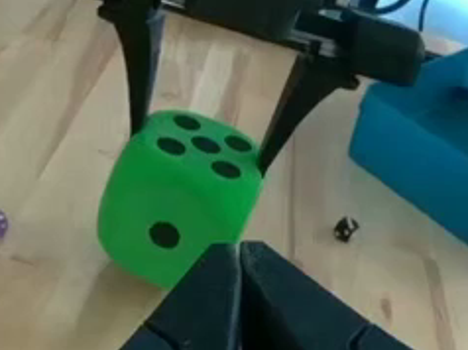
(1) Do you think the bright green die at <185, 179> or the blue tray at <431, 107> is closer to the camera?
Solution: bright green die
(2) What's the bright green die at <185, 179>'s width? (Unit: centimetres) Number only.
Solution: 8
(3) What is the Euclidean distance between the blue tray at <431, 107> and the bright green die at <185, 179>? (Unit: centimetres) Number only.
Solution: 46
